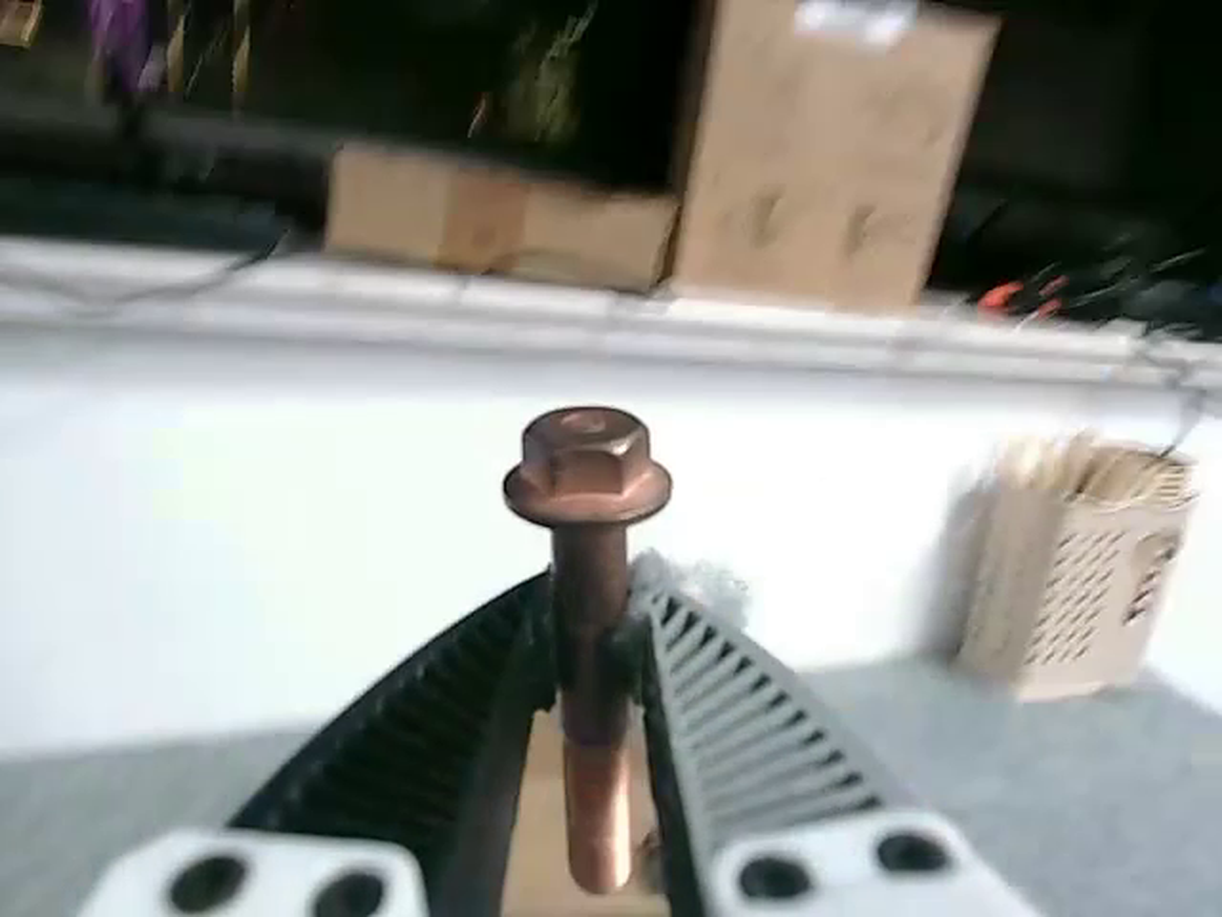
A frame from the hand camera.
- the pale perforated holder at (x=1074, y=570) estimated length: 0.191 metres
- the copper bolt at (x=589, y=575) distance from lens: 0.117 metres
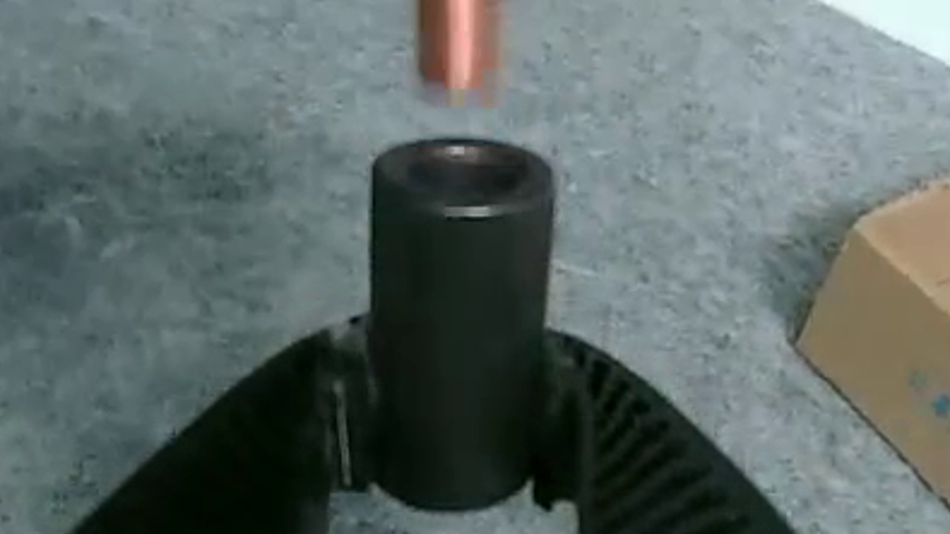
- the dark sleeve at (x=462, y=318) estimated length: 0.041 metres
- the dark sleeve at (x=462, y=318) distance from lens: 0.112 metres
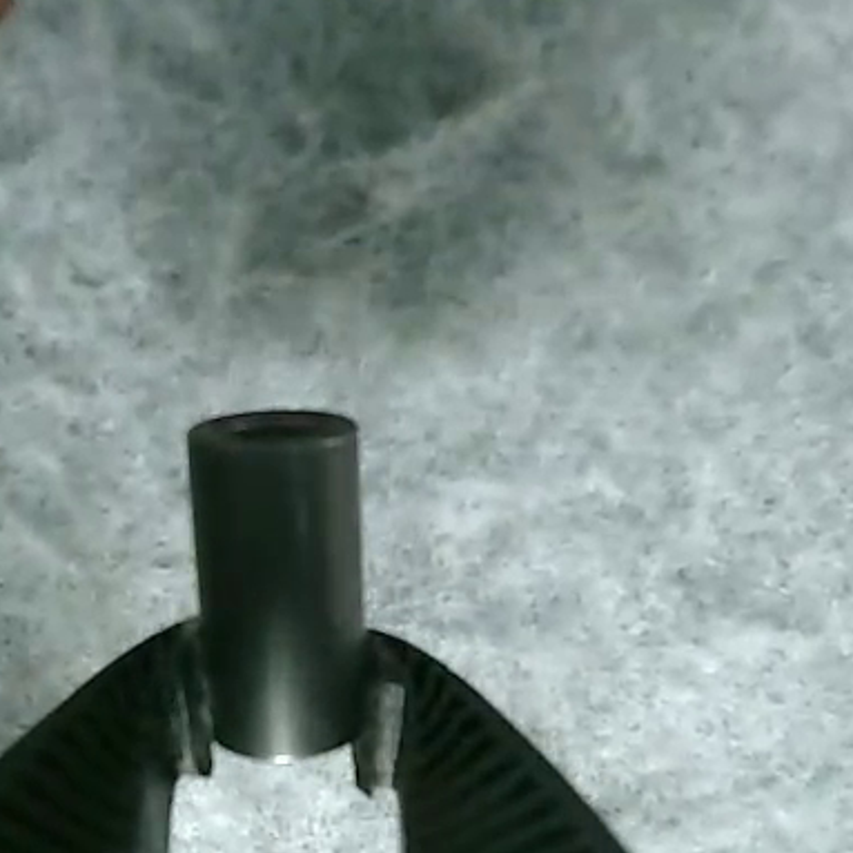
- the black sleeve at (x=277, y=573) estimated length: 0.040 metres
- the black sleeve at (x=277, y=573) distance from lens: 0.109 metres
